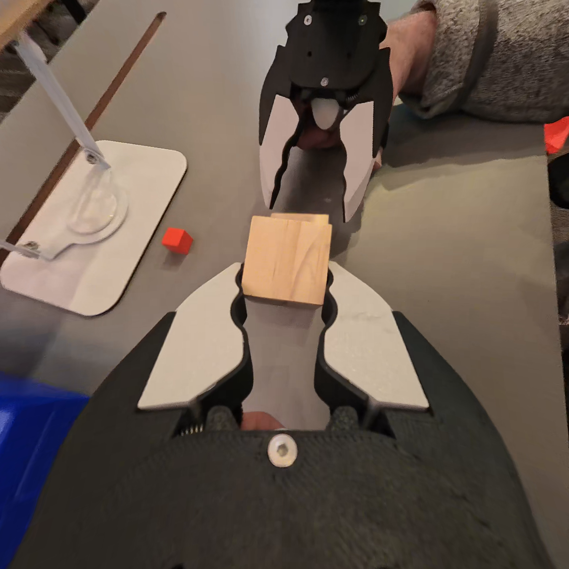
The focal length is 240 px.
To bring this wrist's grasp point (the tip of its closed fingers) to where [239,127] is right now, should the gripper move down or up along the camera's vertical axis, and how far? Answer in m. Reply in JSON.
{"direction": "up", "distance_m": 0.200}

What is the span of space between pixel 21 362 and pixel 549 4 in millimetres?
600

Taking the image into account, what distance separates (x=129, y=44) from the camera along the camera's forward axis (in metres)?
0.417

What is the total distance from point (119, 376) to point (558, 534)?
11.32 inches

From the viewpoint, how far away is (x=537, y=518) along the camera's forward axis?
16.5 centimetres

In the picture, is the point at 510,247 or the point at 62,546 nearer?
the point at 62,546

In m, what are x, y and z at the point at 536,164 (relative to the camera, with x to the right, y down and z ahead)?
(0.265, -0.126, 0.251)

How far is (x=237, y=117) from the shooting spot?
0.328 meters

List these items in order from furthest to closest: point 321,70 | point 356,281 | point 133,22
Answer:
point 133,22 > point 321,70 > point 356,281

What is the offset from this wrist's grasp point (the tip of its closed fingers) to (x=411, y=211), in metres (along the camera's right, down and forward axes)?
(0.134, -0.067, 0.109)

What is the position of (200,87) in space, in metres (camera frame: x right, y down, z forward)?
(-0.126, -0.294, 0.357)

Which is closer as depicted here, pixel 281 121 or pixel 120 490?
pixel 120 490

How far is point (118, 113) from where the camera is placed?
36.0 cm

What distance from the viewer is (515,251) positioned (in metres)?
0.225

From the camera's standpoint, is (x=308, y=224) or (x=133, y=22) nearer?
(x=308, y=224)

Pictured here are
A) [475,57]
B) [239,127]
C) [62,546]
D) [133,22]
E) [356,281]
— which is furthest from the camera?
[133,22]

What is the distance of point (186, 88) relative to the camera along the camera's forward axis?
0.361m

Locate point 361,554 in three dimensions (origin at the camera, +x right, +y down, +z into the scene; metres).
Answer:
(0.012, 0.042, 0.037)

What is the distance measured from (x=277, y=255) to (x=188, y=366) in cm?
6.1

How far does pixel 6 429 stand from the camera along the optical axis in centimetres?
15.0

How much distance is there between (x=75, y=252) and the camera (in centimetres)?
28.0

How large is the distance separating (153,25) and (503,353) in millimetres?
706

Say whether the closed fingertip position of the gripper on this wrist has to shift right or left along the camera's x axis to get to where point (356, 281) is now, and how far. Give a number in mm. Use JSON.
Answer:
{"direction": "right", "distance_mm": 33}

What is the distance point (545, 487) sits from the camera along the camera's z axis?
17.0 centimetres

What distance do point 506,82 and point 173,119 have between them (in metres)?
0.395

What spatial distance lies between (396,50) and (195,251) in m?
0.265

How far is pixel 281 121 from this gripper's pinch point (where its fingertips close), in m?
0.145
